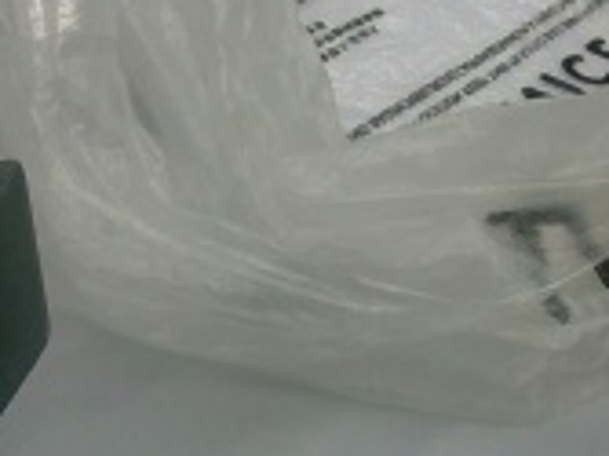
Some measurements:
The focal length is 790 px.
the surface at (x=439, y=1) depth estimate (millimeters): 232
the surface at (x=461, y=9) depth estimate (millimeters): 230
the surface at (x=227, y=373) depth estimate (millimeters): 150
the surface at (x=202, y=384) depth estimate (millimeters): 148
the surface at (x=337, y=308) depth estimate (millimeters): 121
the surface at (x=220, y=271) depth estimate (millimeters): 120
